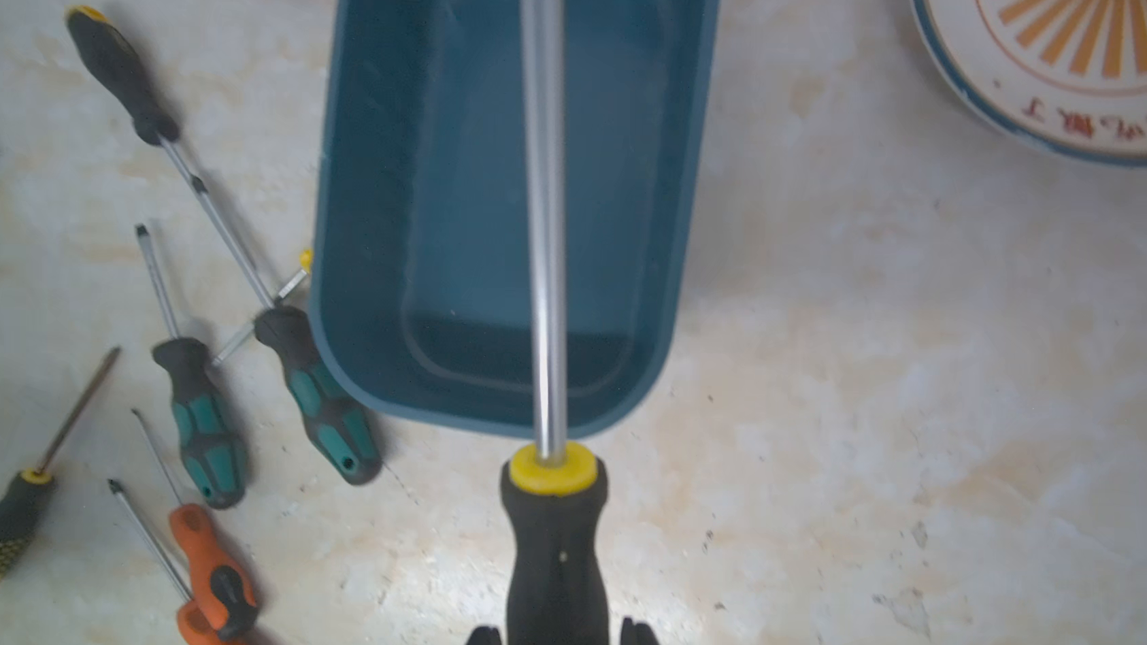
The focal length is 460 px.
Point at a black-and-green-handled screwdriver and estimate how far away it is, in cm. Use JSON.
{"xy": [336, 425], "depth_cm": 24.7}
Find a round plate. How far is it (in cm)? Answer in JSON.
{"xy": [1084, 62], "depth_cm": 20.8}
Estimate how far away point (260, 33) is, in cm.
28.2
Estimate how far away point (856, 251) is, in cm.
23.4
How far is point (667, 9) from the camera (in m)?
0.239
